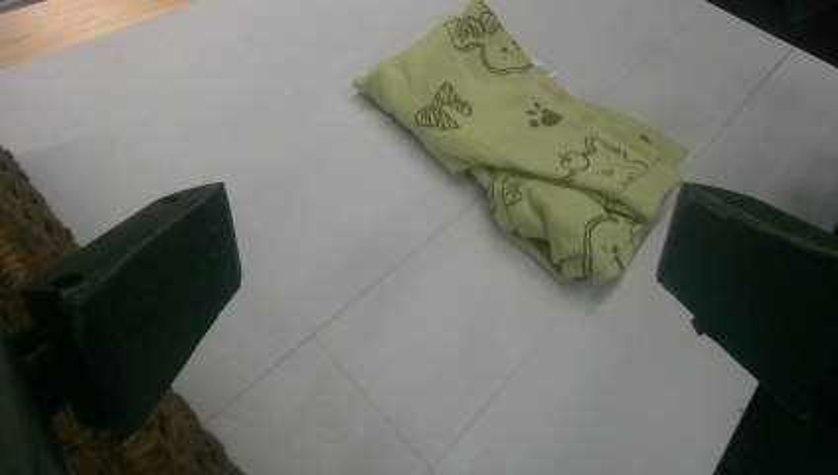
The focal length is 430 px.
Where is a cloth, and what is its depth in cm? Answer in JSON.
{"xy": [534, 157], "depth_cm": 28.1}
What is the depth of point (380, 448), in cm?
21.1
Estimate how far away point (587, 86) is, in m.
0.374
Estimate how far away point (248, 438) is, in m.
0.206
